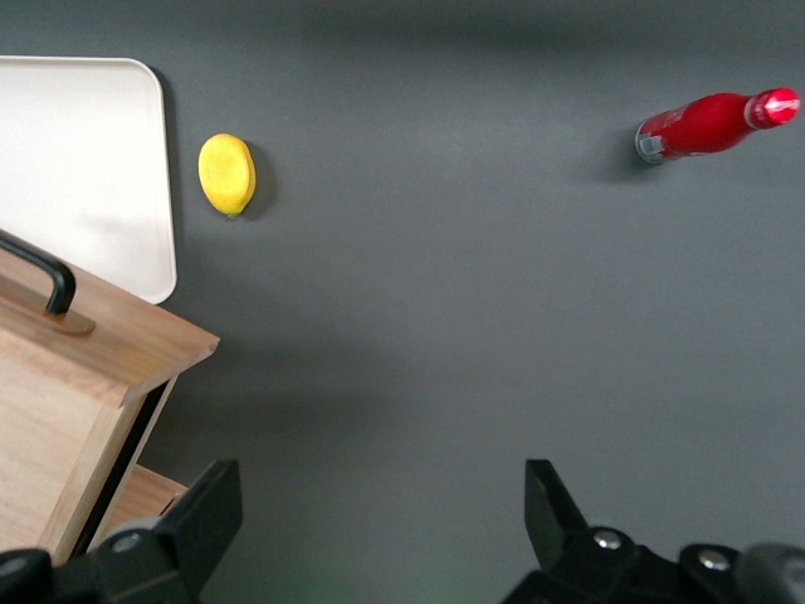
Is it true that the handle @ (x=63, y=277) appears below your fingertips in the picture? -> no
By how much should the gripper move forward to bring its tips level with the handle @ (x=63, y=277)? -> around 156 millimeters
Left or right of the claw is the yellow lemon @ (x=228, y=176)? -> left
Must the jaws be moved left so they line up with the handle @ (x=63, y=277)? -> yes
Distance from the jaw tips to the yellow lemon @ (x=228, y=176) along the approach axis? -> around 376 millimeters
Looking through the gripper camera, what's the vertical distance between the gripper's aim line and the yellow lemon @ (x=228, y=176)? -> up by 139 millimeters
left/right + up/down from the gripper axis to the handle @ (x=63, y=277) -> left by 210 millimeters, then up by 49 millimeters
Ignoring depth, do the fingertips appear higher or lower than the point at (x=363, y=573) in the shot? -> higher
